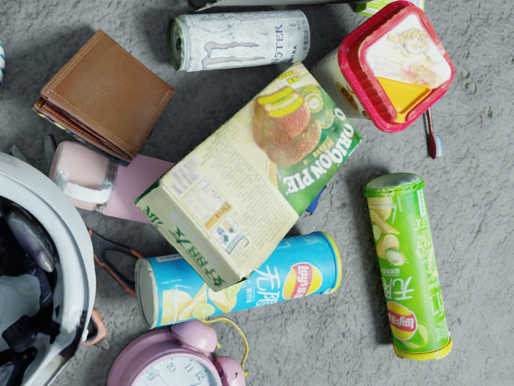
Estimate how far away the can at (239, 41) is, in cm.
60.9
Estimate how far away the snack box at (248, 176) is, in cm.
56.2
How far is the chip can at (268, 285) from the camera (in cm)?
59.8
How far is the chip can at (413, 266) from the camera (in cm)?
68.9
